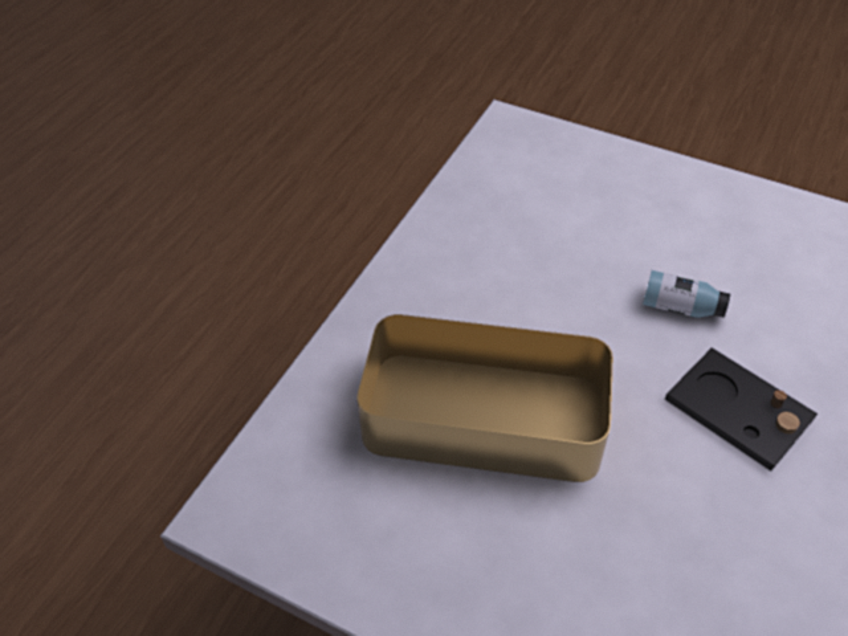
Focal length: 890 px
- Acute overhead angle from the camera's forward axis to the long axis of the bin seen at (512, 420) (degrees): 80°
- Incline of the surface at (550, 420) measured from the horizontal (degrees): 0°
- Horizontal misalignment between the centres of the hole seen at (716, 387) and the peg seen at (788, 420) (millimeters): 81 millimeters
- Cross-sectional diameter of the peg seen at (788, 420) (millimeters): 22 millimeters
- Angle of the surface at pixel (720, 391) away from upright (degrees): 90°
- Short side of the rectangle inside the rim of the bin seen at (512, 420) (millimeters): 135 millimeters
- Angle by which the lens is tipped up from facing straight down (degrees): 40°
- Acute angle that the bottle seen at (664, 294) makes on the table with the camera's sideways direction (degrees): 19°
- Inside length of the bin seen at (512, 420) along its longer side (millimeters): 256 millimeters
